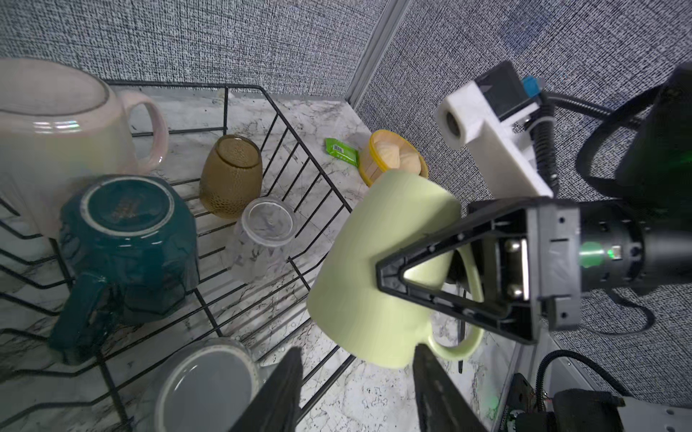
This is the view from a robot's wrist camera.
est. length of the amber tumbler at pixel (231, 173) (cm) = 10
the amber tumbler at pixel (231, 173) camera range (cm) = 27
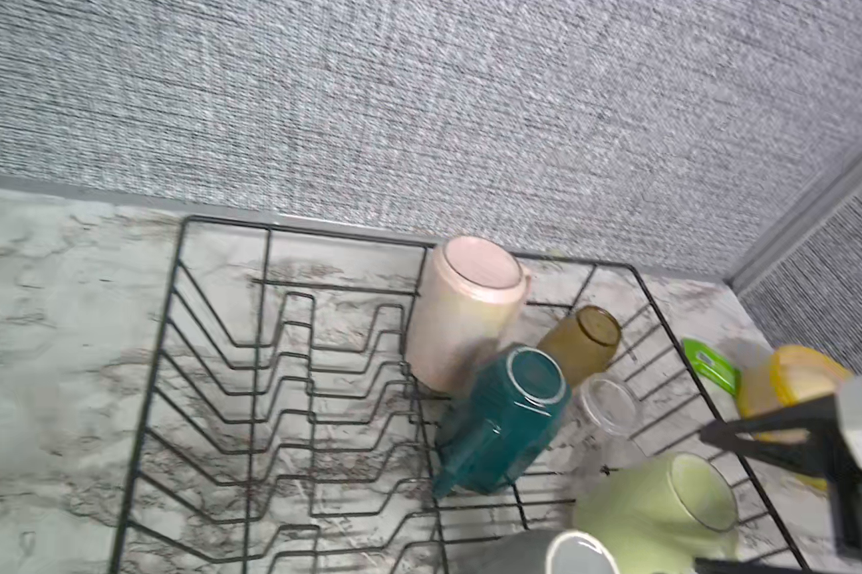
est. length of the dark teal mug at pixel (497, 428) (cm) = 13
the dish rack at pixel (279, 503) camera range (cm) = 35
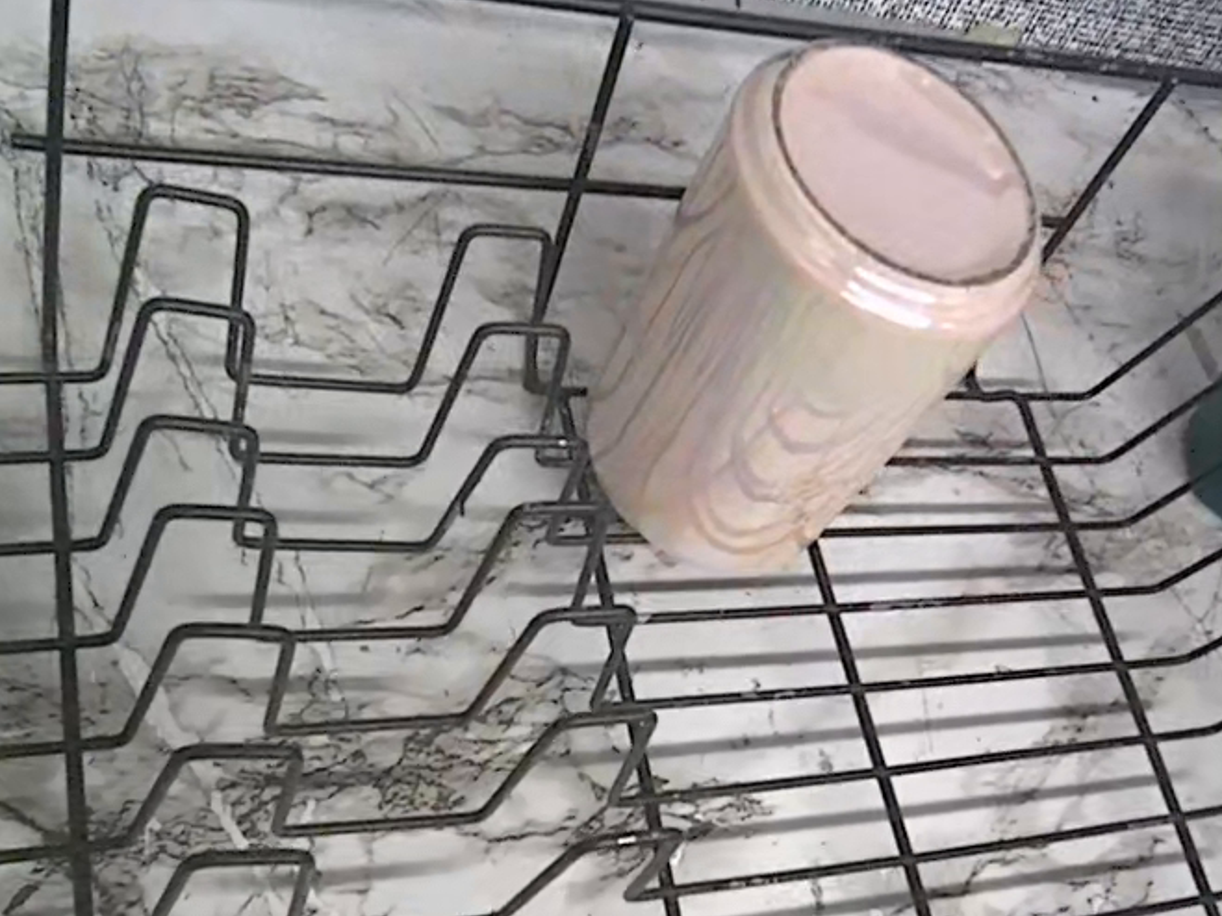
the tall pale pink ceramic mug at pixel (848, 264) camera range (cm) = 28
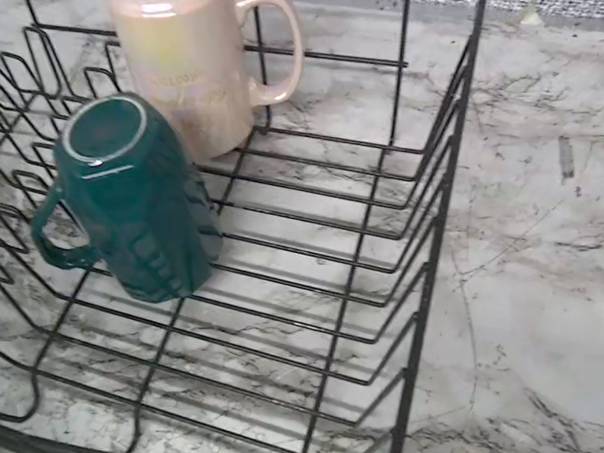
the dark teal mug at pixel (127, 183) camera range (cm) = 29
